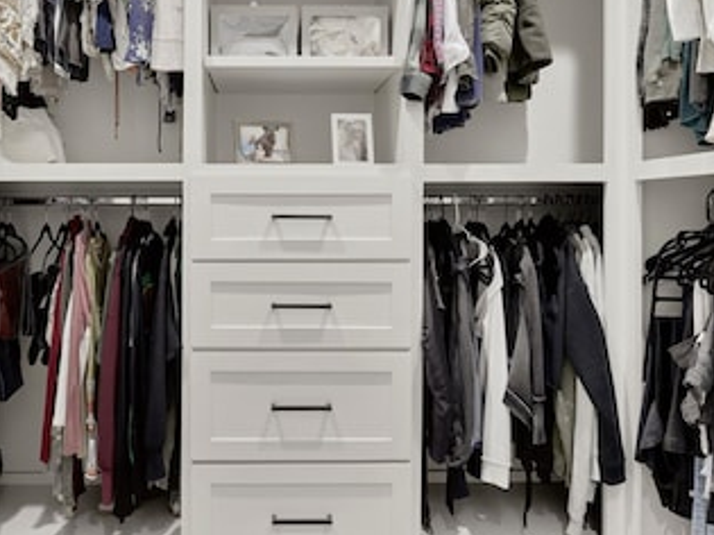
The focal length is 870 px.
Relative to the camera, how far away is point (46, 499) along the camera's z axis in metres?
2.75

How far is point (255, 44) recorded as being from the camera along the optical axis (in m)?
2.55

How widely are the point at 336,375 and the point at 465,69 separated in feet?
2.90

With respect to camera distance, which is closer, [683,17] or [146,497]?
[683,17]

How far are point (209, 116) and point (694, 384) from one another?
1569 millimetres

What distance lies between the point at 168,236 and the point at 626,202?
1278 mm

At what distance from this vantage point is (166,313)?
7.72ft

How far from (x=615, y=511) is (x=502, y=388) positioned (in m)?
0.46

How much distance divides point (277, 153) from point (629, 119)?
1.01m

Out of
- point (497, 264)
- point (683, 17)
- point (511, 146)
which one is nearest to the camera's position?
point (683, 17)

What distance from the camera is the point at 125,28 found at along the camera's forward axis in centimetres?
238

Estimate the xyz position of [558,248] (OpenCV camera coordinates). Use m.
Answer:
(0.57, -0.06, 2.55)

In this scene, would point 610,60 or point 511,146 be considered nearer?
point 610,60

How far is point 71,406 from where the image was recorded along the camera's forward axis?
2.33 meters

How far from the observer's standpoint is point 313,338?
2.32 meters

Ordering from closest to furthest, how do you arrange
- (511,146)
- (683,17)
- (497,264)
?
(683,17)
(497,264)
(511,146)

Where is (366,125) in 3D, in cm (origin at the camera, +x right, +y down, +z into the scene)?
(2, -42, 260)

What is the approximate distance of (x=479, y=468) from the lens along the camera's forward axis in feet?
8.43

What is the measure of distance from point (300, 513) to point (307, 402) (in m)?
0.29

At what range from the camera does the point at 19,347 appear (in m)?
2.66

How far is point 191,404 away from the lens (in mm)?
2291

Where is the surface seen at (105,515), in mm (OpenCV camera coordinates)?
(-761, 748, 2610)
